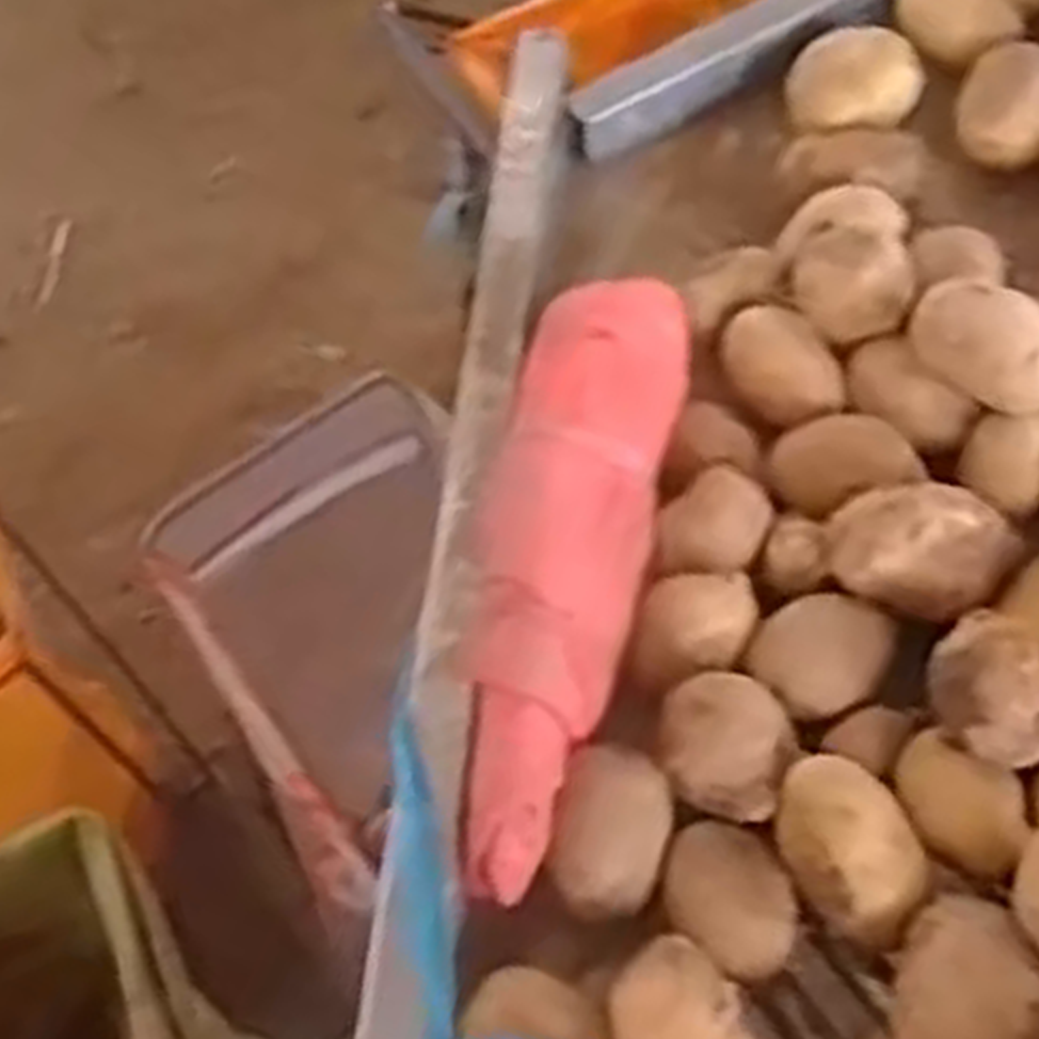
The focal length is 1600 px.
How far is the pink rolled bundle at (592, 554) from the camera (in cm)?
67.3
